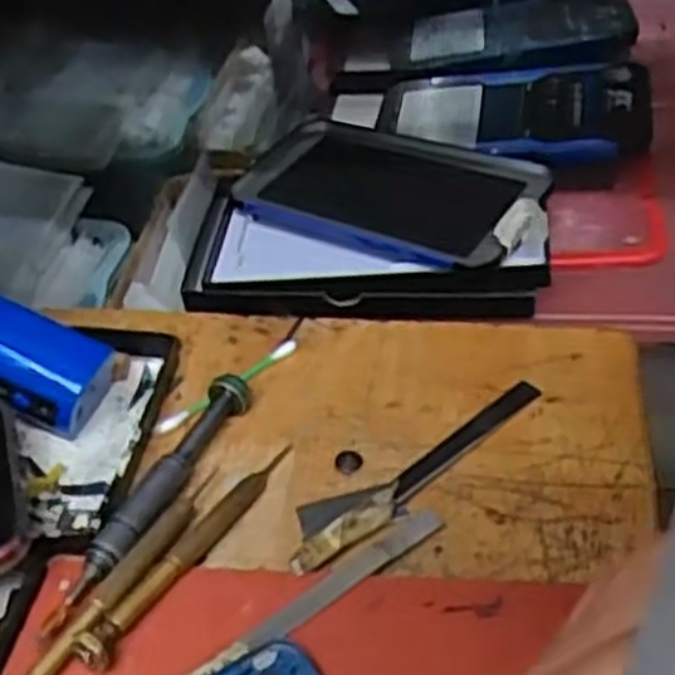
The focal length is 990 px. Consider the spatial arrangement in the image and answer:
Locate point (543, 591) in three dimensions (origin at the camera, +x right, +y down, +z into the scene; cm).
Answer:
(7.0, 8.6, 33.7)

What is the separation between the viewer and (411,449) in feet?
1.28

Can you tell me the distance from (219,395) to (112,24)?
476 mm

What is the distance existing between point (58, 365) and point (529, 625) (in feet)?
0.65

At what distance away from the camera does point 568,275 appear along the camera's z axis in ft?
1.65

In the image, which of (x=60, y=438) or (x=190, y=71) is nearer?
(x=60, y=438)

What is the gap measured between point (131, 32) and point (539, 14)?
336 millimetres

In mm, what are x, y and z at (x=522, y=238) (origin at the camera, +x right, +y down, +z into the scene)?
(89, -48, 467)

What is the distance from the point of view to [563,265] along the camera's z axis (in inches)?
20.02

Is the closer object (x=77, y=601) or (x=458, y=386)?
(x=77, y=601)

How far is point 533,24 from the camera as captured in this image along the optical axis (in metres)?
0.61

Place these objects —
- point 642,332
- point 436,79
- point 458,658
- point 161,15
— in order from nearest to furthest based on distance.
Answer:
point 458,658 → point 642,332 → point 436,79 → point 161,15

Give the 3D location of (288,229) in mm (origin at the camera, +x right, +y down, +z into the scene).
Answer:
(-26, -57, 518)

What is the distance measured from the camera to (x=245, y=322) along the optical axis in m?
0.45

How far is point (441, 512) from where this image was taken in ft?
1.21

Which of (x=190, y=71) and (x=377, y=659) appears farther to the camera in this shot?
(x=190, y=71)

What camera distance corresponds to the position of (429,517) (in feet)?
1.20

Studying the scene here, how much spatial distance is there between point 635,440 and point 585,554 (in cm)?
5.9

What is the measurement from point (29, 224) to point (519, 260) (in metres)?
0.33

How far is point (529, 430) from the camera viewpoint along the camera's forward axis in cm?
39.3

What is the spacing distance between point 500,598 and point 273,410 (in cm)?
12.5

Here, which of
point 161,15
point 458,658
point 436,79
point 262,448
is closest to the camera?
point 458,658

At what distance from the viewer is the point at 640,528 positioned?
13.96 inches
